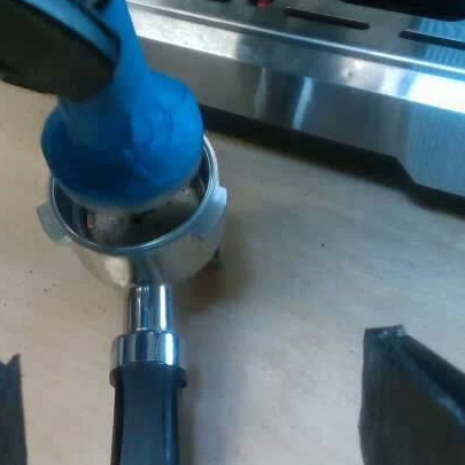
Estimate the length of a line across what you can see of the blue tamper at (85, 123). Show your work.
True size ~ 4.2 cm
Edge pixels: (43, 151), (163, 74)
Size in the image = sqrt((163 - 43)**2 + (151 - 74)**2) = 143 px
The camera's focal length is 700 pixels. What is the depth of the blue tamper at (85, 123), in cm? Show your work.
Distance = focal length * true size / size in the image = 700 * 4.2 / 143 = 20.6 cm
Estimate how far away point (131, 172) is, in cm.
20.2
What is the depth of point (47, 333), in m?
0.284
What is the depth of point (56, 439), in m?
0.257
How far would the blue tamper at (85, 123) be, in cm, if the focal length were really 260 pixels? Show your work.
Distance = focal length * true size / size in the image = 260 * 4.2 / 143 = 7.6 cm
